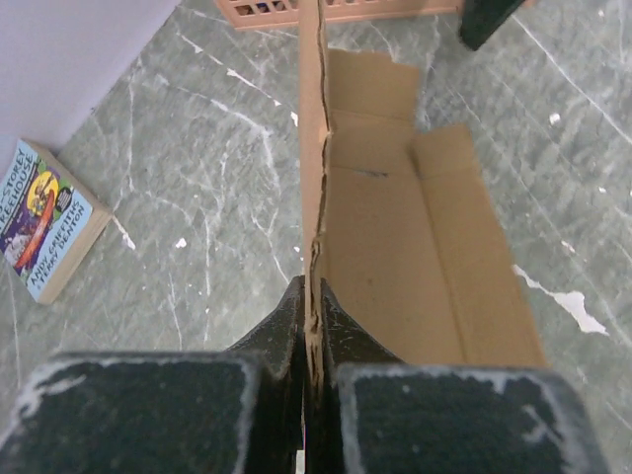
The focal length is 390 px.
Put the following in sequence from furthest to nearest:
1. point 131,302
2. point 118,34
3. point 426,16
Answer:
point 118,34 > point 131,302 > point 426,16

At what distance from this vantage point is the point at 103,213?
1.470 ft

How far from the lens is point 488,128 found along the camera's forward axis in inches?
12.65

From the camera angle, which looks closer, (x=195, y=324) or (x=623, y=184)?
(x=623, y=184)

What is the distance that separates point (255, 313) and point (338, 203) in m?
0.14

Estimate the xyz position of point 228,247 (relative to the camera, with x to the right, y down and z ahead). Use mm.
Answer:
(-86, 8, 387)

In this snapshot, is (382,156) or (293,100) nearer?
(382,156)

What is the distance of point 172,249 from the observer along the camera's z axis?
0.41 meters

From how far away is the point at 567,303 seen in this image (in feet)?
0.88

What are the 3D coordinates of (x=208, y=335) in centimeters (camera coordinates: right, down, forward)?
(-10.1, 9.1, 36.9)

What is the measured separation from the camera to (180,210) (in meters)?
0.42

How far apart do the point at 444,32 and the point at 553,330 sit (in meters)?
0.28

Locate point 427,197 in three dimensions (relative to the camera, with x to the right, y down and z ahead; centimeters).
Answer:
(9.1, -3.4, 31.3)

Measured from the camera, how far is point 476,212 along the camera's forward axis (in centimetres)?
29.8

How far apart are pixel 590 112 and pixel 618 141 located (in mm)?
31

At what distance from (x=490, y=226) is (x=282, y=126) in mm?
226

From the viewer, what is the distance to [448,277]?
0.915ft

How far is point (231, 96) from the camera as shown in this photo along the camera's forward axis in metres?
0.44

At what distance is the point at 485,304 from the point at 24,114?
587 mm

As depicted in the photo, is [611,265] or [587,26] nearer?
[611,265]

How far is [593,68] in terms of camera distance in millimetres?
303

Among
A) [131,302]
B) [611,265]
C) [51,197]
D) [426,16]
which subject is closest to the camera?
[611,265]
